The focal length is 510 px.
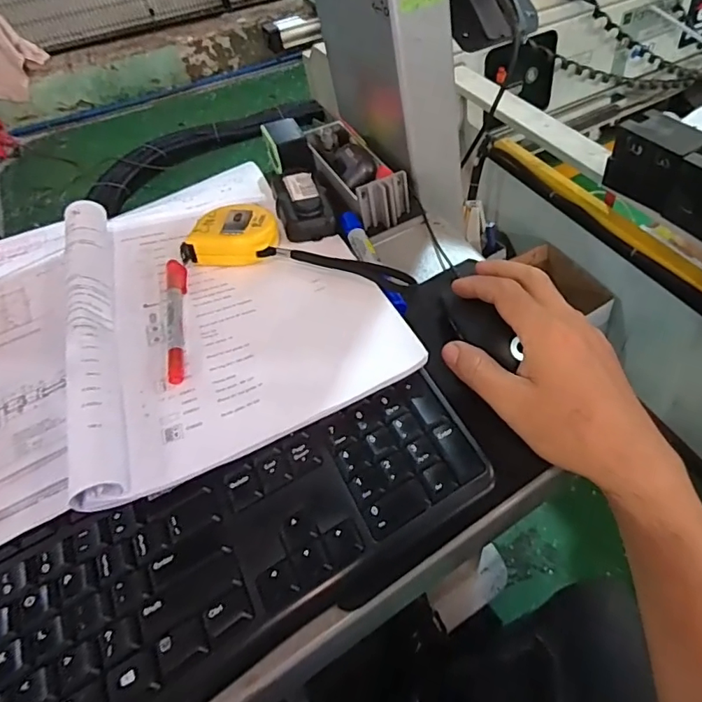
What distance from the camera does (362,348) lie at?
0.37 meters

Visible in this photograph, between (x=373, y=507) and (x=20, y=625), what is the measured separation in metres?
0.19

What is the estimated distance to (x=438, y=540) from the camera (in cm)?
31.8

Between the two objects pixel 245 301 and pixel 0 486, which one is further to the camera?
pixel 245 301

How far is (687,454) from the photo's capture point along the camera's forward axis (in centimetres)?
129.6

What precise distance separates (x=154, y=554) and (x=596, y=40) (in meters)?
2.31

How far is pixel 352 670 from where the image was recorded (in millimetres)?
1018

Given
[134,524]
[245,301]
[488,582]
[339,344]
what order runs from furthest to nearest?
[488,582] > [245,301] > [339,344] > [134,524]

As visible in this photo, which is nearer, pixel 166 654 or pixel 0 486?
pixel 166 654

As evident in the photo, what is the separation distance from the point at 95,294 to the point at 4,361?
81mm

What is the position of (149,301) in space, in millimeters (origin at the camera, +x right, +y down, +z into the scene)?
(-156, -45, 440)

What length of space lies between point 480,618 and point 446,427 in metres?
1.01

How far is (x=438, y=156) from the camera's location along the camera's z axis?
501 millimetres

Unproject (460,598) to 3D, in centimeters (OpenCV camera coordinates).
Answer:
(24.3, 50.5, 115.0)

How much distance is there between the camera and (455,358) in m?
0.35

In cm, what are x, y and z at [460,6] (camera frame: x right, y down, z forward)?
(10.8, -33.9, 44.8)

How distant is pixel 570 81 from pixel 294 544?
7.335 ft

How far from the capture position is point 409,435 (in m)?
0.34

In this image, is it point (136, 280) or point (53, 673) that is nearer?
point (53, 673)

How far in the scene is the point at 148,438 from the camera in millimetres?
349

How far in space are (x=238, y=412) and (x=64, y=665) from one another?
14.2 centimetres

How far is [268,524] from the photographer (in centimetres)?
32.6

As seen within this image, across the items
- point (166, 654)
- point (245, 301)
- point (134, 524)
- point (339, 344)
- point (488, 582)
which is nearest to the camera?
point (166, 654)
